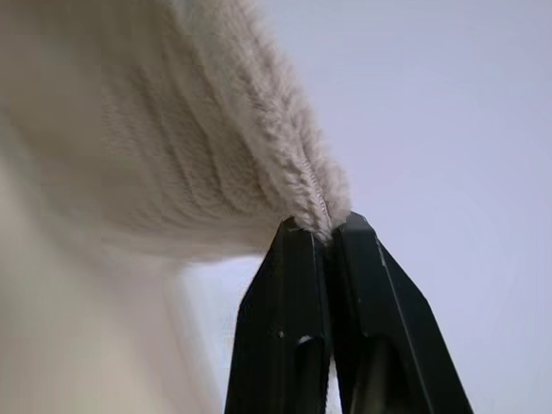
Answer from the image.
Query: So how far away from us is pixel (241, 197) in this picture, in inches? Number only.
Result: 4.0
Query: Need depth of pixel (249, 77) from the camera. Use inches. Number only.
Result: 2.8
Query: Next, the distance between pixel (241, 197) and pixel (249, 109). Use inches. Number only.
Result: 1.2
Query: So how far away from us is pixel (263, 271) in this picture, in inches? Number only.
Result: 2.9
Query: Find the distance between pixel (345, 273) and the camera. Use inches. Number only.
Result: 2.7
Query: How far from the camera would you say pixel (295, 197) is, in inches? Number only.
Result: 3.0
Query: Give an estimate of the distance between pixel (249, 77) and pixel (263, 271). Use inches. Number only.
Result: 1.5
